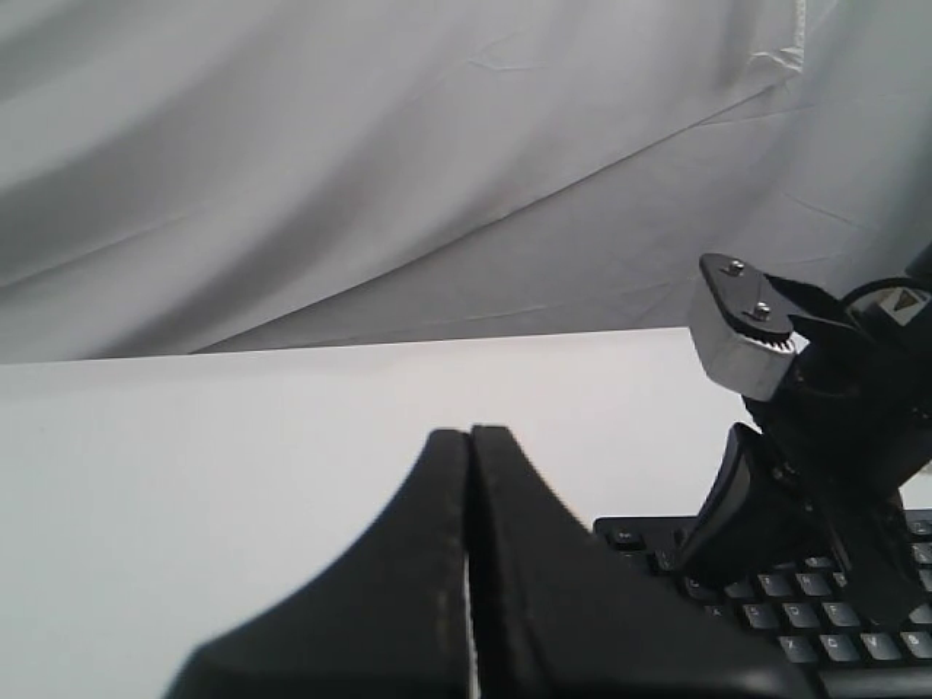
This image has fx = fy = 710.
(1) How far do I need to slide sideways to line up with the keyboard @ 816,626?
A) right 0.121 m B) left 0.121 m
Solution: A
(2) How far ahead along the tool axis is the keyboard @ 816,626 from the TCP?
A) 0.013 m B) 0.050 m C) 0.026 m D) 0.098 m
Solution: D
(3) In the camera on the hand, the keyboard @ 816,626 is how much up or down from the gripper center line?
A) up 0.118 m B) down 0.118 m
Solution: B
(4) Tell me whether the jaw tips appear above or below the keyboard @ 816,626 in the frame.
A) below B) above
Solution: B
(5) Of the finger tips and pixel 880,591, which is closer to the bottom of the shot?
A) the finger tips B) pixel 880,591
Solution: B
